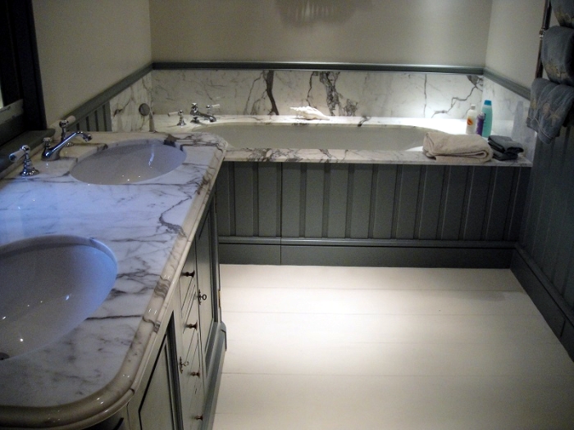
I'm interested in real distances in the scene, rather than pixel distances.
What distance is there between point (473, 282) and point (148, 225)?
6.41ft

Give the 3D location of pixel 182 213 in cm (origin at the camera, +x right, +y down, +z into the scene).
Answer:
(-24, 0, 138)

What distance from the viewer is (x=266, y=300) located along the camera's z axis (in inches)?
104

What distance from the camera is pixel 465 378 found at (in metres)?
2.18

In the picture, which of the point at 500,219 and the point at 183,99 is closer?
the point at 500,219

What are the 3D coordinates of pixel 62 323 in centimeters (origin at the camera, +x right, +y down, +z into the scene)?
(-43, 21, 116)

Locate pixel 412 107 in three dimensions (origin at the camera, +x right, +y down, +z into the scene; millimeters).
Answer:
(751, -641, 3586)

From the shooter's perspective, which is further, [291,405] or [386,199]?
[386,199]

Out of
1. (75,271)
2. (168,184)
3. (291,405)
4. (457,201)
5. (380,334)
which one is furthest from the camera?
(457,201)

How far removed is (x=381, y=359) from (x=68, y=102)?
152cm

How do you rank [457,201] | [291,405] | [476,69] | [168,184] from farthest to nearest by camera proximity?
[476,69] > [457,201] > [291,405] > [168,184]

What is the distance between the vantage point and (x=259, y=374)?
7.14ft

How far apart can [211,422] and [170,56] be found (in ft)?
7.53

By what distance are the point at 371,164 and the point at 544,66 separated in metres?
0.82

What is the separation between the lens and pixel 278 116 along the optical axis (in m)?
3.58

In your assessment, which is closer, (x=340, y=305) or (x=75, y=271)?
(x=75, y=271)

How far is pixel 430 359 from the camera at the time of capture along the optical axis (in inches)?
89.7

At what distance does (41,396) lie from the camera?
79 centimetres

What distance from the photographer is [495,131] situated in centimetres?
325

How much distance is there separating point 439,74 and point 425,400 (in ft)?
6.89

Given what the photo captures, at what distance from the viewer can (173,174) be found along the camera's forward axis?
1.64 m

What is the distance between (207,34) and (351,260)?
1574mm

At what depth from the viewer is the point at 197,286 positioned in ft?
5.46
